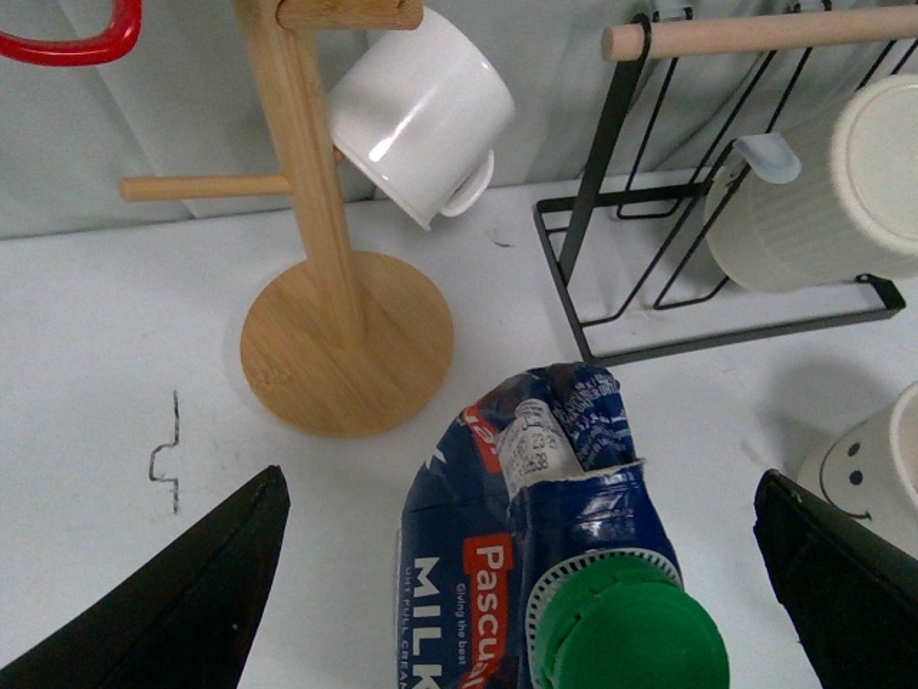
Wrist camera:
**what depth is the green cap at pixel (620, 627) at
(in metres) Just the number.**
0.088

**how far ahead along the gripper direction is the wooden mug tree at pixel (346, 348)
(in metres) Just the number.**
0.214

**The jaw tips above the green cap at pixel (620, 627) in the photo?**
yes

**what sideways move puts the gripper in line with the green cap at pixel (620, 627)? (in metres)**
right: 0.016

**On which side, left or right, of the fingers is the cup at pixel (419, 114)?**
left

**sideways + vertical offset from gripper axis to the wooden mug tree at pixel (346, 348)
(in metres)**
left: 0.074; down: 0.095

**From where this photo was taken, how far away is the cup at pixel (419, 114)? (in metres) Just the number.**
0.227

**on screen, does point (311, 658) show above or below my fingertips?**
below

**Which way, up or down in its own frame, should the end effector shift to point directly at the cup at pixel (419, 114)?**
up

